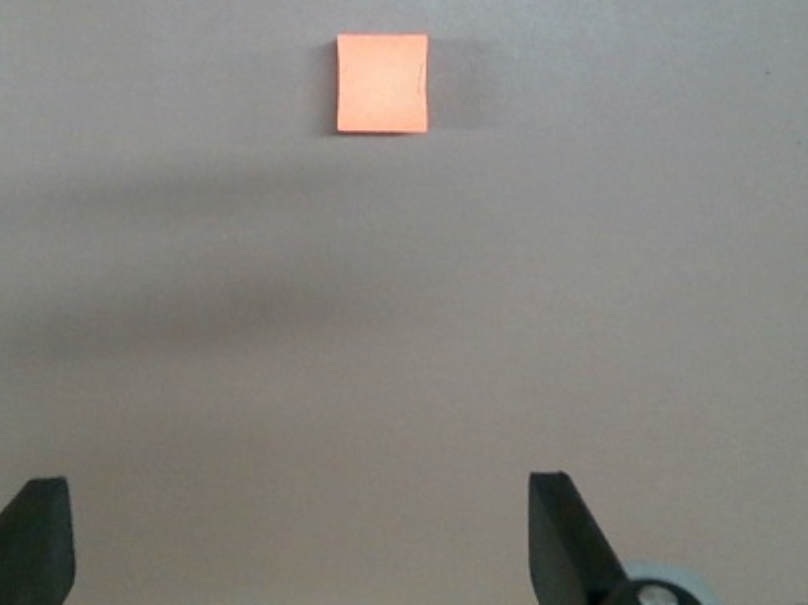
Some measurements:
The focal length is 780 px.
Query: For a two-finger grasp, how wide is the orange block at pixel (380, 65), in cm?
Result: Approximately 6 centimetres.
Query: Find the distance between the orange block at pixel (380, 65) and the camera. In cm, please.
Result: Approximately 53 centimetres.
